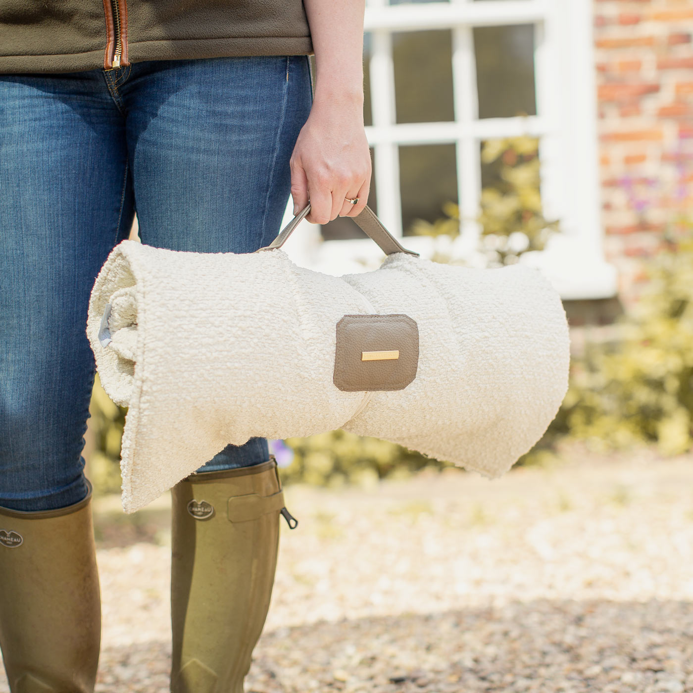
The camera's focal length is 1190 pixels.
What's the range from the camera to the brick near (625, 91)? -> 417 centimeters
Measured from the camera, is the surface at (268, 27) farther than the window glass near (423, 75)? Return a boolean. -> false
does the surface at (373, 570) sit closer to the lens than the surface at (589, 46) does
Return a boolean. -> true
The white windowsill and the surface at (613, 591): which is further from the camera? -> the white windowsill
How far is the brick near (625, 91) located from the white windowsill near (553, 261)? -> 64 centimeters
Calculate the distance from the window glass near (423, 75) to the surface at (613, 591). -> 213 centimeters
What's the distance between the surface at (268, 27) and the surface at (373, 570)? -> 161 centimeters
